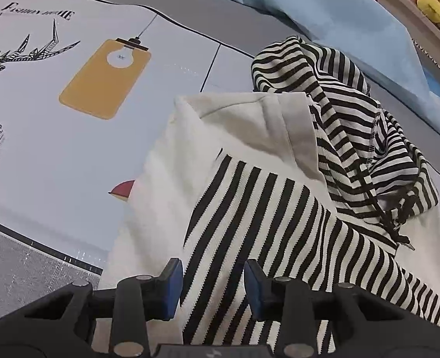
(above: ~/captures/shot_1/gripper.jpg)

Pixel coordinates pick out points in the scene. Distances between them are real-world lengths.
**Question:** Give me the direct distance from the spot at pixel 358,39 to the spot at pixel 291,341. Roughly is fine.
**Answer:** 630 mm

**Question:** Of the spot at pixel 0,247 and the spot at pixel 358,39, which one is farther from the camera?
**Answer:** The spot at pixel 358,39

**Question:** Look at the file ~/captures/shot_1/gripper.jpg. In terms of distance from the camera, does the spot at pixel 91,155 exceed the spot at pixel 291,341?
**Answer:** Yes

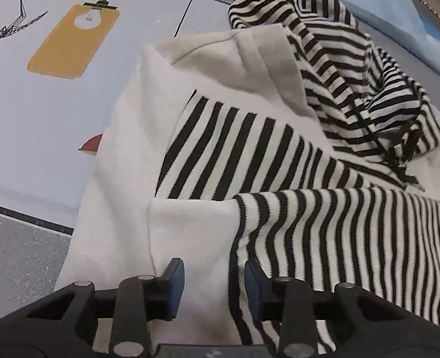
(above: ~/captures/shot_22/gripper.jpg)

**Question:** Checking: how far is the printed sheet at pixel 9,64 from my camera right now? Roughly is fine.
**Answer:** 224 mm

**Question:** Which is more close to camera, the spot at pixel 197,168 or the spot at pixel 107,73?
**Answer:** The spot at pixel 197,168

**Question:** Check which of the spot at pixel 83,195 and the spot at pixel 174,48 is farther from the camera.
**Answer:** The spot at pixel 174,48

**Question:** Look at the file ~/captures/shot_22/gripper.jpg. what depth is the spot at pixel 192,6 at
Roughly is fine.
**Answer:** 329 mm

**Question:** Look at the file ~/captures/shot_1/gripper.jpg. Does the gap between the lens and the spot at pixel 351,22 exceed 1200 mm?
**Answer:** No

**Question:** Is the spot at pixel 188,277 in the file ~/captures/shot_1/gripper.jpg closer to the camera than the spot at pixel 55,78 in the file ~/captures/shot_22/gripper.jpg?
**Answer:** Yes

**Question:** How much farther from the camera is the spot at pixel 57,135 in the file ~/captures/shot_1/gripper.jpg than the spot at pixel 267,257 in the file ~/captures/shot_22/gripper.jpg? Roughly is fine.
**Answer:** 44 mm

